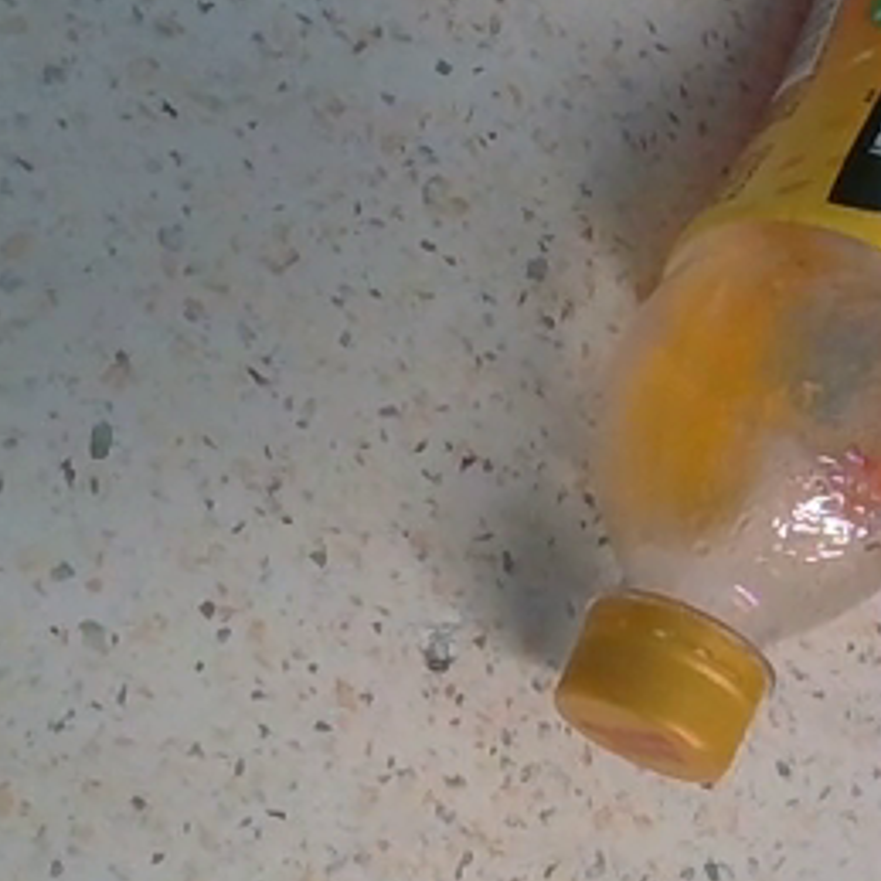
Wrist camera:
Question: In a top-bottom mirrored copy of this photo, which side shows the yellow cap near x=661, y=682, left or right?
Answer: Right.

Question: To help a person at the camera spot the yellow cap near x=661, y=682, should I tell them it's left or right of the orange-juice bottle near x=804, y=372?
Answer: Left.

Question: If the orange-juice bottle near x=804, y=372 were slid sideways to the nearer side edge of the photo, which edge would it reach, left or right?
Answer: Right.

